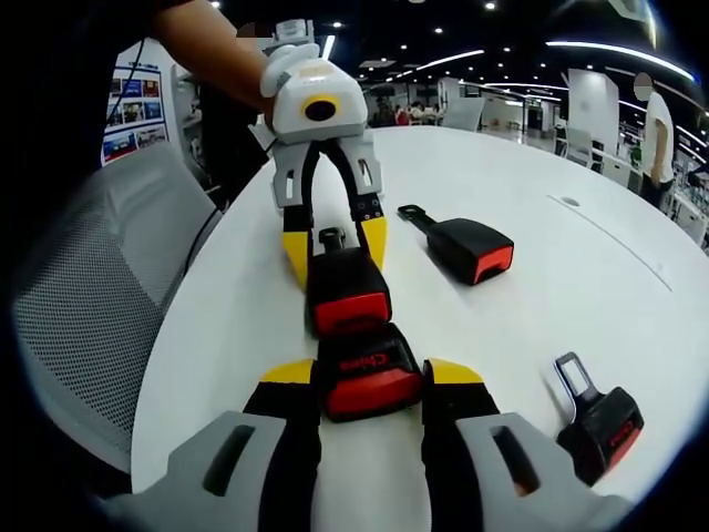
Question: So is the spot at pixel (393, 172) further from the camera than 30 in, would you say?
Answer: no

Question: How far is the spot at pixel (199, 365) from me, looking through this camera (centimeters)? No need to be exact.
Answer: approx. 13 cm

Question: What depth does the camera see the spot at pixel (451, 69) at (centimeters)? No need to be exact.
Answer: approx. 424 cm

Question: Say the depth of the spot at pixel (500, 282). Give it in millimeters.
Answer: approx. 181 mm

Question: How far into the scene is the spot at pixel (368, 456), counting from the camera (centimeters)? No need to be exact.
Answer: approx. 9 cm

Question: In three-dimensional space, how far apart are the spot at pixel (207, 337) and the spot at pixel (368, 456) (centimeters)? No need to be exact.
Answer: approx. 15 cm

